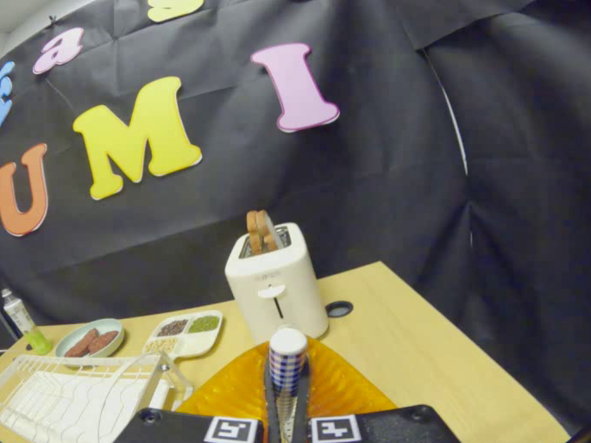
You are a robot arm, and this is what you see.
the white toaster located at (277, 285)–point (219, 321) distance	22.6 centimeters
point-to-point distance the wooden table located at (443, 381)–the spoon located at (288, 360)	26.9 centimeters
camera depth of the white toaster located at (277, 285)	35.0 centimeters
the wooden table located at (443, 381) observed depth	23.2 centimeters
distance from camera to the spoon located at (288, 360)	9.1 centimeters
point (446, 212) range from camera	75.1 centimeters
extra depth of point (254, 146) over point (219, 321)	16.5 centimeters
